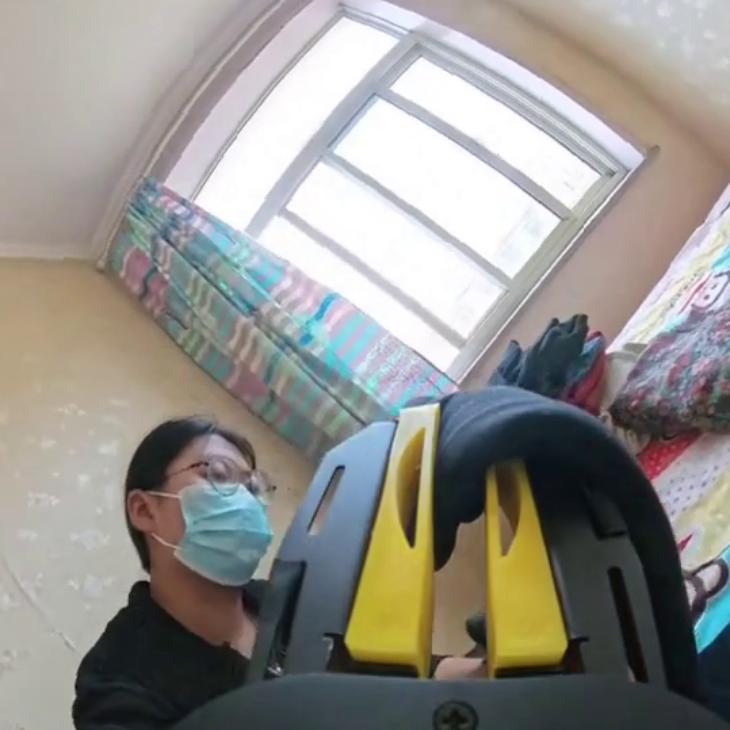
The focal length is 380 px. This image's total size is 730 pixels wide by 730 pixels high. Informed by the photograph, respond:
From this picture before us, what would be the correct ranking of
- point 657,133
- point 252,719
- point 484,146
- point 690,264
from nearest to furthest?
point 252,719, point 690,264, point 657,133, point 484,146

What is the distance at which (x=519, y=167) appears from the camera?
5.321 feet

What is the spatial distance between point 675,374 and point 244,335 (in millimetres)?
1574

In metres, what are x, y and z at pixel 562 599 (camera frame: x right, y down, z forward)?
(0.035, 0.043, 0.054)

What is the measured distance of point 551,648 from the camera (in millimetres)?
46

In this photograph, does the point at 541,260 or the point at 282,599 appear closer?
the point at 282,599

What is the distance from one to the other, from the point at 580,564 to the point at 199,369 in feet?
6.690

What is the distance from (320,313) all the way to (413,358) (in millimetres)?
446

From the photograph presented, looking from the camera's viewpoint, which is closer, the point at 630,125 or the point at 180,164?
the point at 630,125

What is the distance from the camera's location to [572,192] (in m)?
1.556

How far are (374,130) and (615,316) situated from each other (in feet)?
4.908

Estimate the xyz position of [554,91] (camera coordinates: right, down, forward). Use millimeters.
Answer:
(776, -1315, 1378)

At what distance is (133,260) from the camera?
1.921 metres

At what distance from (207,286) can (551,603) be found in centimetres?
187.2

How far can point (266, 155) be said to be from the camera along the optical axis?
197.4 centimetres

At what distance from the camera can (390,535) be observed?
2.91 inches

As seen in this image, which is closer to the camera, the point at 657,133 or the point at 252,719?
the point at 252,719

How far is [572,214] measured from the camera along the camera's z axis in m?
1.532

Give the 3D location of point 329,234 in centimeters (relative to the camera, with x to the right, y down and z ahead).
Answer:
(-19.5, -66.0, 191.5)

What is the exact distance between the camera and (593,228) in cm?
135.7

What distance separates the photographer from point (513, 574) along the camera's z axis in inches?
2.39

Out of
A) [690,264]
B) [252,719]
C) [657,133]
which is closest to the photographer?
[252,719]

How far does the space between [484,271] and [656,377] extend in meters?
1.248
